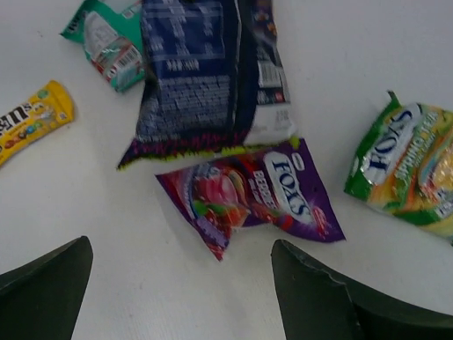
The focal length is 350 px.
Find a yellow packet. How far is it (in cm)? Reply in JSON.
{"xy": [49, 108], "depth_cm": 44.0}
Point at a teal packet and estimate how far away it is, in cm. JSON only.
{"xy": [104, 25], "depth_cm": 45.2}
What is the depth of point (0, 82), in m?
0.481
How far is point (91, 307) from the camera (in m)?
0.385
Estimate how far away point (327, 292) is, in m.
0.090
